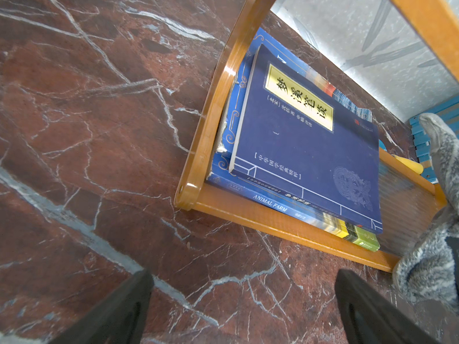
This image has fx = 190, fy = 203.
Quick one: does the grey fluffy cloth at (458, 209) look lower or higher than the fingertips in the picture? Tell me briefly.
In the picture, the grey fluffy cloth at (458, 209) appears higher than the fingertips.
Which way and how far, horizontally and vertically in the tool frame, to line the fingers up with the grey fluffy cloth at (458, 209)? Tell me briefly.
Move the gripper 8.2 inches right and 1.0 inches down.
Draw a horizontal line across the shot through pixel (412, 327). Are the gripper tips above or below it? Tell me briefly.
The gripper tips appear above pixel (412, 327) in the shot.
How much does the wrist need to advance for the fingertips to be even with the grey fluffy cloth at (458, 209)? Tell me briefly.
Roughly 3.4 inches.
